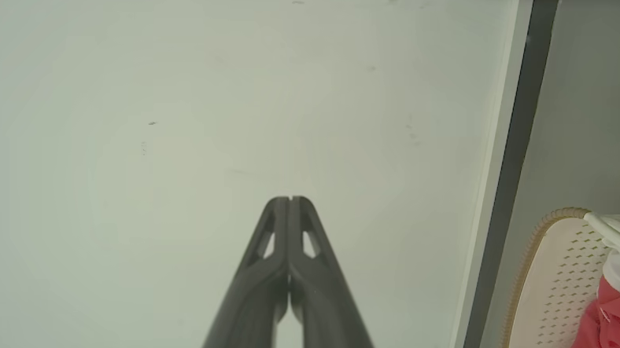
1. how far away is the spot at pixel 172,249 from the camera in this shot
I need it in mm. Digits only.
630
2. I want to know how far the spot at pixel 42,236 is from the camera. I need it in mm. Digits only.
589
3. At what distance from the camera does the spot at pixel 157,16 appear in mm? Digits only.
502
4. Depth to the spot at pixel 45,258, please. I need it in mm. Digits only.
603
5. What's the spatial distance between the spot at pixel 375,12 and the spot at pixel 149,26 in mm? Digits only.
304
